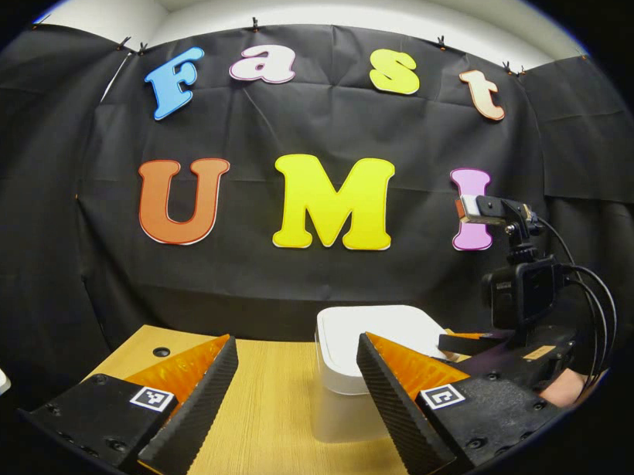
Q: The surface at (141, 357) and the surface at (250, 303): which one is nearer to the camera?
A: The surface at (141, 357).
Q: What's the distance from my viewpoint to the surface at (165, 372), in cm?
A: Around 8.0 cm.
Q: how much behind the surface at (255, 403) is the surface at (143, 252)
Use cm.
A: Around 20.4 cm.
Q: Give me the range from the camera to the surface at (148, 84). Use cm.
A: Around 54.3 cm.
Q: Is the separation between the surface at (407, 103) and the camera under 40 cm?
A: No.
